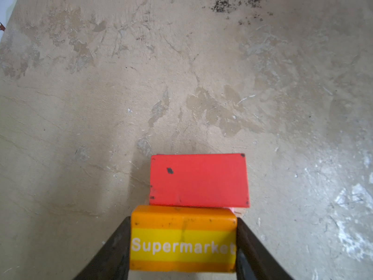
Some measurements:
For pointing straight at the red block @ (198,180), is the needed shift up or down in the camera frame?
up
Figure out whether the red block @ (198,180) lies left or right of the hand.
right
What is the fingertip distance to the orange Supermarket block @ (183,240)? Round it. Don't use digits.
one centimetre
